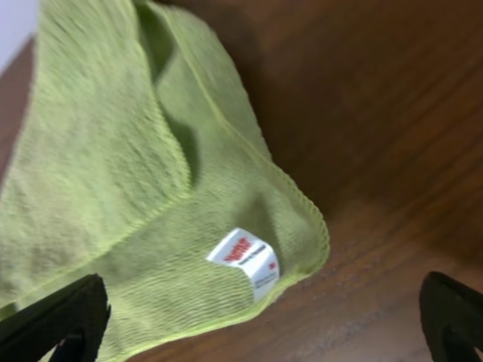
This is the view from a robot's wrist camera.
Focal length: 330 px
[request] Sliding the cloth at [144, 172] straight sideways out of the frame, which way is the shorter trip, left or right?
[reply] left
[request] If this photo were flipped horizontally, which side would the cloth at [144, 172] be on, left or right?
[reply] right
